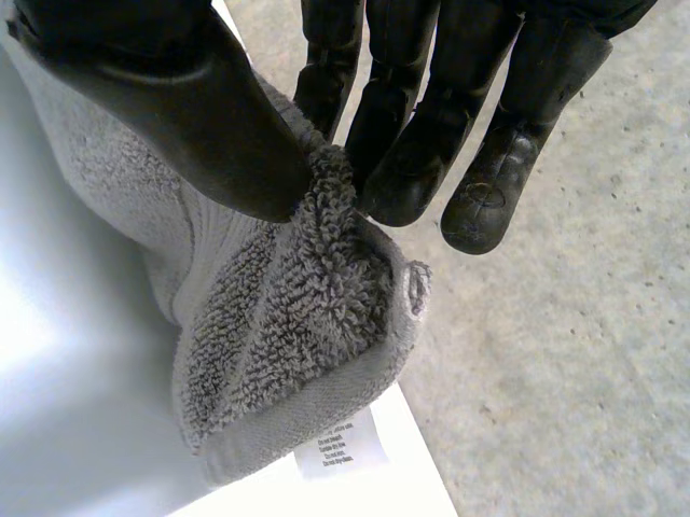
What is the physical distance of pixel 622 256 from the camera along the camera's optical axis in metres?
0.55

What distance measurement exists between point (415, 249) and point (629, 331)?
0.30 metres

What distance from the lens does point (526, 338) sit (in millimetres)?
590

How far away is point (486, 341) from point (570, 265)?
0.16 metres

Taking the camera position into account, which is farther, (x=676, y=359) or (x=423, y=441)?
(x=423, y=441)

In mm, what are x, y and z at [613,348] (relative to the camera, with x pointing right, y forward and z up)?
(352, 543, -121)

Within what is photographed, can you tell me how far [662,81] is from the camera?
21.11 inches

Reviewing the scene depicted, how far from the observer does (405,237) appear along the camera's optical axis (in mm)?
677

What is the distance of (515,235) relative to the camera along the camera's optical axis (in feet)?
1.98

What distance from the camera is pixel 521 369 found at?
591 millimetres

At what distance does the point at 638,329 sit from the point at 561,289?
0.10 m

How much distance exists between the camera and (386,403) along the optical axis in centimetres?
61.6

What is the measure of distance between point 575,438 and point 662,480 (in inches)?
3.86

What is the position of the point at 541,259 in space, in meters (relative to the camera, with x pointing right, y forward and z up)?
(0.278, 0.587, -0.006)

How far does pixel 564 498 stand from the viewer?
1.832ft

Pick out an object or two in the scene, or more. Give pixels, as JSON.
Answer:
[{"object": "small white tag", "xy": [340, 444]}]
